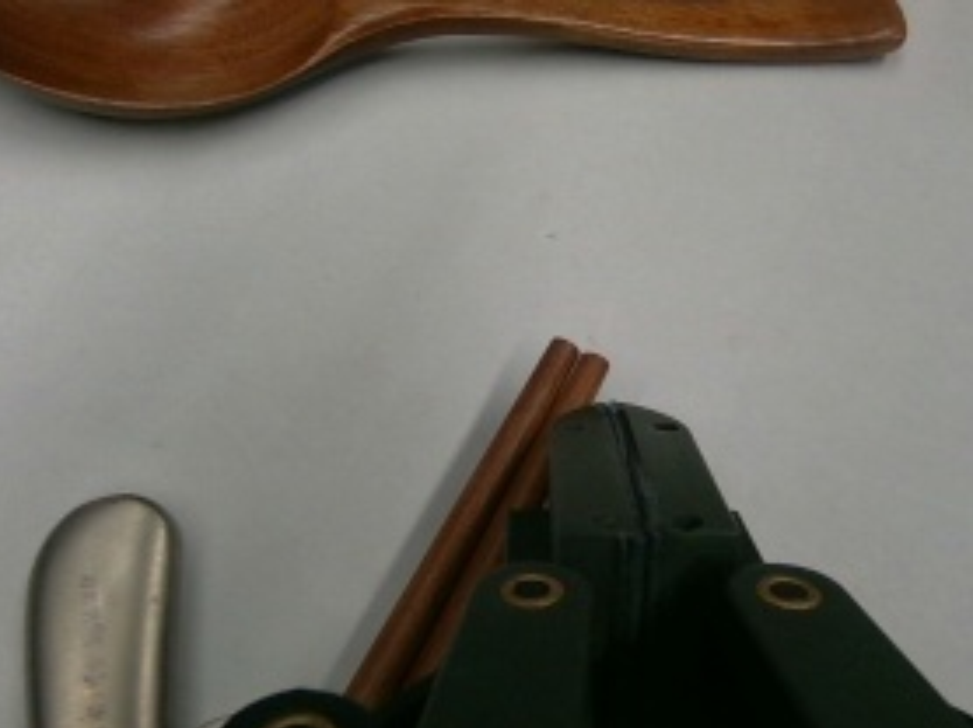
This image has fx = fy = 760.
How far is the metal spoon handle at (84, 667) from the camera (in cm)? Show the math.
True size ~ 1.6 cm
Edges: (34, 666), (167, 670)
Size in pixels = sqrt((167 - 34)**2 + (670 - 666)**2) = 133 px
Distance from the camera = focal length * true size / size in pixels = 760 * 1.6 / 133 = 9.1 cm
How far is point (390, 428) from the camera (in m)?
0.117
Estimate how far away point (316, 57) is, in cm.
13.2
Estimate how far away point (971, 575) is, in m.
0.120
